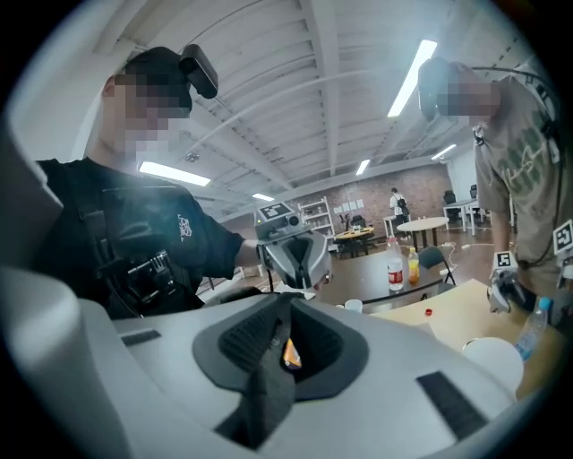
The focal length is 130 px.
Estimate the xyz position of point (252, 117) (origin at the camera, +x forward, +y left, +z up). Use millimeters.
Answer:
(1766, 524, 1764)

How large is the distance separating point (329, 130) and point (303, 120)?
1.684 ft

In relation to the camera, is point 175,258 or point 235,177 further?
point 235,177

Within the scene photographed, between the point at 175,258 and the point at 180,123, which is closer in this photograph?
the point at 175,258

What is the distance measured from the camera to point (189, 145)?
1787 mm

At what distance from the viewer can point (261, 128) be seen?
2.066 m

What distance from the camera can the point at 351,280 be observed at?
96.5 centimetres

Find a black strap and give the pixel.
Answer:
[269,385]

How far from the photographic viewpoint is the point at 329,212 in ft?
15.282

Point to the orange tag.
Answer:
(291, 355)

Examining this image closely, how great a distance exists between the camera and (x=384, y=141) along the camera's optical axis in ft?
9.509

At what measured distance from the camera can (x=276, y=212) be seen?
0.280m

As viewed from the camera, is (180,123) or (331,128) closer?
(180,123)

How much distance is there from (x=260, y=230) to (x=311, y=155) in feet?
12.602

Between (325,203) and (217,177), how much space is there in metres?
3.575

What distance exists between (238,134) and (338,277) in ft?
8.650

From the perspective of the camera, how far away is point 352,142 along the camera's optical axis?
9.801 ft

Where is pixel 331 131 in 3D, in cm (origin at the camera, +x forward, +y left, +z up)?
(214.1, -86.5, 182.4)

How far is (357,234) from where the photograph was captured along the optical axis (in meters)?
2.983
